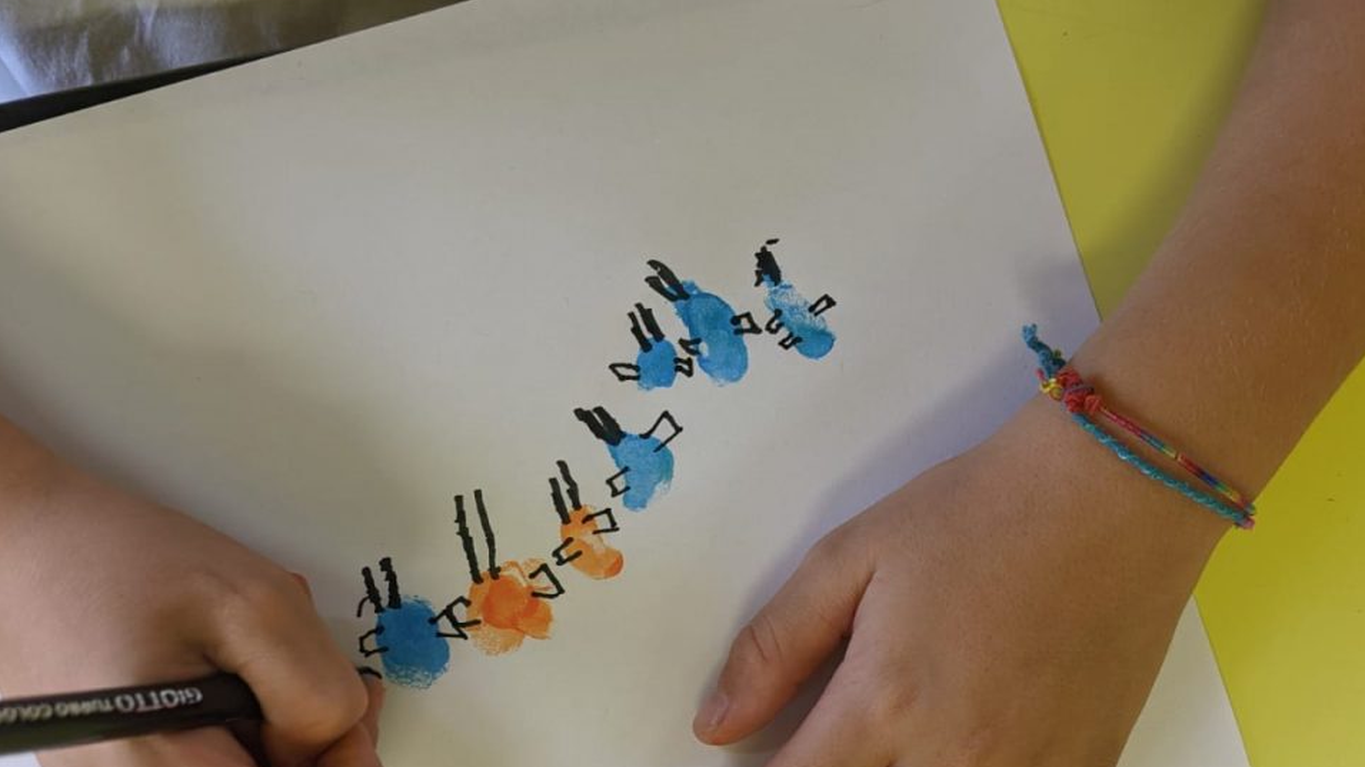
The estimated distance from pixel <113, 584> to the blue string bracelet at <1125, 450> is 187 mm.
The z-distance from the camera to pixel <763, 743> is 371 mm.
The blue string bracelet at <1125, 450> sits 367 mm from the camera.
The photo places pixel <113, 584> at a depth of 341 mm.
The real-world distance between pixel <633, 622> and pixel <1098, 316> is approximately 110 mm.
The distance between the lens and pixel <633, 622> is 370 mm.
